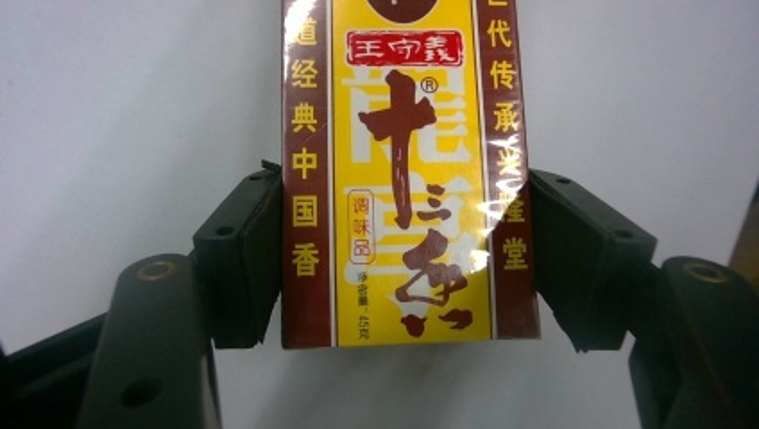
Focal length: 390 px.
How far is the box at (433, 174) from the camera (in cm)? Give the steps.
Actual size ≈ 5.4 cm
Edge pixels: (283, 174), (527, 174)
Apparent size = 527 − 283 = 244 px
Depth = focal length × actual size / apparent size = 390 × 5.4 / 244 = 8.6 cm
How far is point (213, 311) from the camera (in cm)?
6.7
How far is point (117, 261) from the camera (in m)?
0.110
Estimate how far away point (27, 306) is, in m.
0.105
